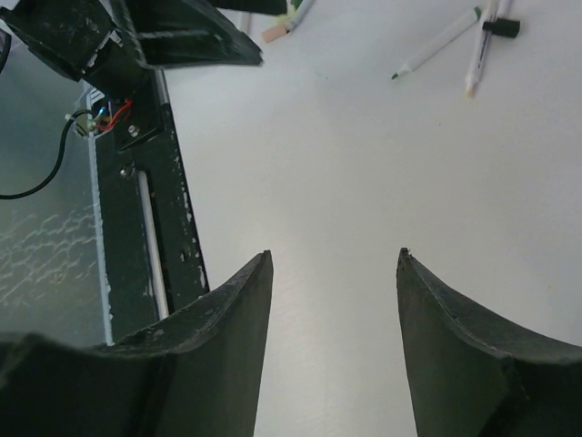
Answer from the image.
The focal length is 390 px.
Operator: How far do the fingertips need to slide left or right to match up with the white pen @ (471, 17)? Give it in mm.
Robot: 138 mm to the right.
